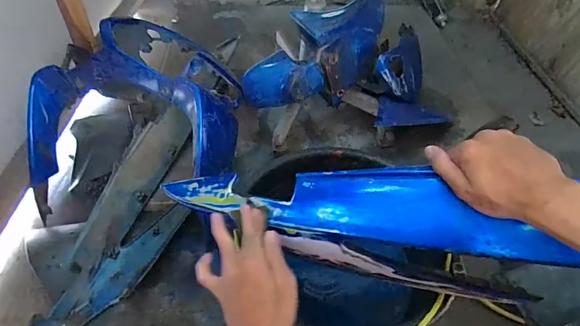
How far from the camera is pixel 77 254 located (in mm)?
756

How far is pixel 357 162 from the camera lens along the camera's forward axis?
665 mm

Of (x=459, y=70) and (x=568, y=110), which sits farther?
(x=459, y=70)

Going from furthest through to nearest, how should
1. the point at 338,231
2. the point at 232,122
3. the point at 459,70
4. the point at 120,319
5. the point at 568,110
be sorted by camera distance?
the point at 459,70 > the point at 568,110 > the point at 232,122 > the point at 120,319 > the point at 338,231

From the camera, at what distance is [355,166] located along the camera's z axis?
0.67 meters

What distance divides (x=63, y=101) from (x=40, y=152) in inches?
4.59

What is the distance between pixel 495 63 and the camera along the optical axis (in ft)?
4.31

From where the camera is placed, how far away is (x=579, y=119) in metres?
1.11

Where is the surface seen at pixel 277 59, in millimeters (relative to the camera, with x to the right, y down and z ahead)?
(-29, -234, 873)

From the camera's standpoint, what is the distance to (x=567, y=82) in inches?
46.19

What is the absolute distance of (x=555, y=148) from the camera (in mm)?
1072

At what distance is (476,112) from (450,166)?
0.81 m

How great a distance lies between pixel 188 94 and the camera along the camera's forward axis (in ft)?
2.38

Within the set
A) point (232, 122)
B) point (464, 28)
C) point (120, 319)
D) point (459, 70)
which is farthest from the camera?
point (464, 28)

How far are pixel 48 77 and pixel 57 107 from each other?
0.06 m

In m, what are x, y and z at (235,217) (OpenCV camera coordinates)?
(-0.071, 0.071, 0.504)

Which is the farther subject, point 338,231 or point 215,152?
point 215,152

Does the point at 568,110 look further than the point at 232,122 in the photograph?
Yes

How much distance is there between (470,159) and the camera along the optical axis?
0.38 meters

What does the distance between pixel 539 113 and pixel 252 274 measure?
1118 millimetres

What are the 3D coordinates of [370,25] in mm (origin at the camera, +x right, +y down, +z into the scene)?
(191, -328, 920)

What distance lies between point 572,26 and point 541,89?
197 mm

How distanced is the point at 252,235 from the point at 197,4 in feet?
4.71
